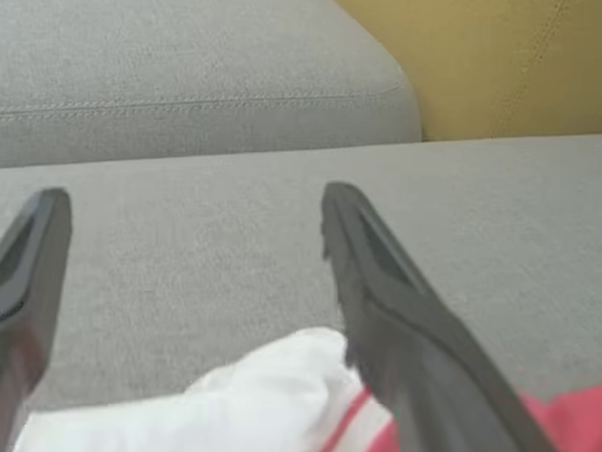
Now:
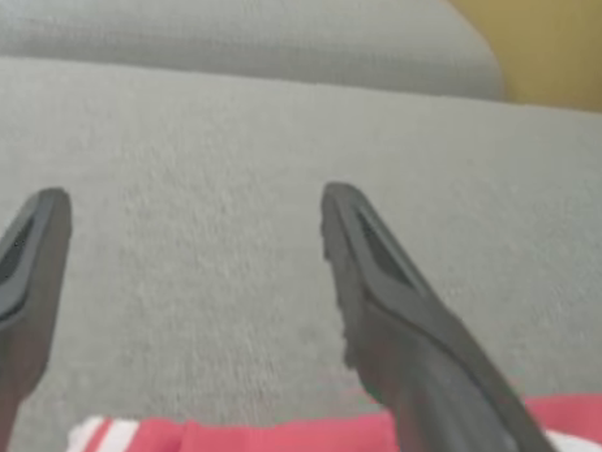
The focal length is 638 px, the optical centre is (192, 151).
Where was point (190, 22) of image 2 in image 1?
[73, 89]
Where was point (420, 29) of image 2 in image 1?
[326, 58]
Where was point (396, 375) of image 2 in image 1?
on the gripper
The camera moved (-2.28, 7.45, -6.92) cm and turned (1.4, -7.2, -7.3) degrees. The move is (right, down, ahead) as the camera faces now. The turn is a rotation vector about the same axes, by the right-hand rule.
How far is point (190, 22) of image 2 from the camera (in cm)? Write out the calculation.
In image 1: (73, 89)
Lens distortion: small
With the camera's turn undone = (73, 89) rotated by (-1.4, 7.2, 7.3) degrees = (162, 96)
Parallax in y = 96 − 22 = 74 px
Pixels from centre = 96 − 151 = -55 px
Depth = (focal length × move down − pixels from centre × move ahead) ÷ parallax = (638 × 7.45 − (-55) × (-6.92)) ÷ 74 = (4753.1 − 380.6) ÷ 74 = 4372.5 ÷ 74 = 59.1 cm
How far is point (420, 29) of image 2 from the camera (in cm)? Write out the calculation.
In image 1: (326, 58)
Lens distortion: small
With the camera's turn undone = (326, 58) rotated by (-1.4, 7.2, 7.3) degrees = (422, 94)
Parallax in y = 94 − 29 = 65 px
Pixels from centre = 94 − 151 = -57 px
Depth = (focal length × move down − pixels from centre × move ahead) ÷ parallax = (638 × 7.45 − (-57) × (-6.92)) ÷ 65 = (4753.1 − 394.44) ÷ 65 = 4358.66 ÷ 65 = 67.1 cm
